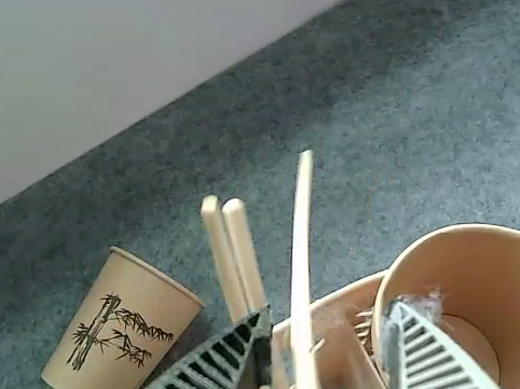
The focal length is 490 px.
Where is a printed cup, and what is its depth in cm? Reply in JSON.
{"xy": [115, 335], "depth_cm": 29.6}
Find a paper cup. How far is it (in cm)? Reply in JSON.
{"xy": [493, 311], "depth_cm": 21.5}
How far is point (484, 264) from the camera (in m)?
0.192
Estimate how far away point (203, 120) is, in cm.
44.1
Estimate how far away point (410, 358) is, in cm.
10.5
